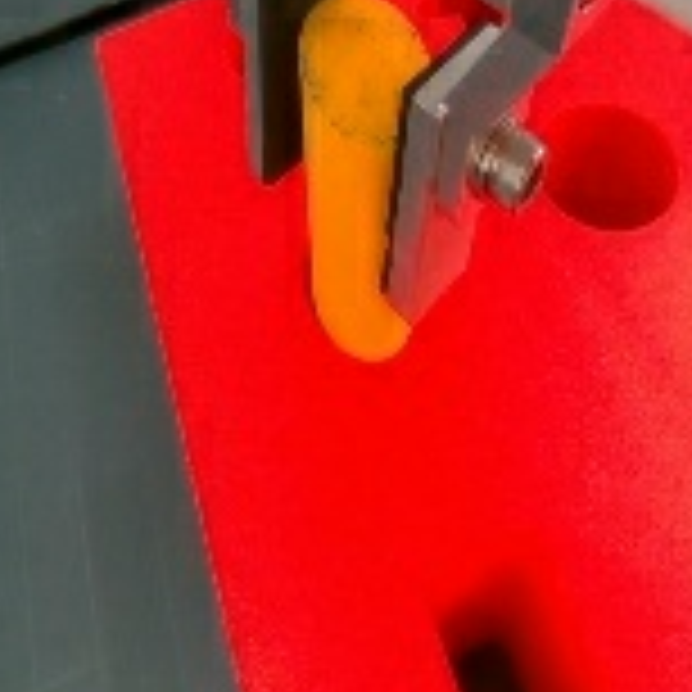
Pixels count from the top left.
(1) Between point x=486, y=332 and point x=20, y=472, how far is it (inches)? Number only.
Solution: 5.8
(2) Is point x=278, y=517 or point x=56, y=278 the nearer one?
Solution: point x=278, y=517
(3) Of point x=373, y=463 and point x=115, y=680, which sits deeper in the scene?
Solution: point x=115, y=680
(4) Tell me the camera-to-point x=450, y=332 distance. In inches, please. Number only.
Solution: 6.6
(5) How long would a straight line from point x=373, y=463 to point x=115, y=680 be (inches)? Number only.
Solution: 3.5
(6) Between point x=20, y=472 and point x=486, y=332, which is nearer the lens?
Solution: point x=486, y=332
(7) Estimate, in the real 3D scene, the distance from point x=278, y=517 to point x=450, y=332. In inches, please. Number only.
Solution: 2.0
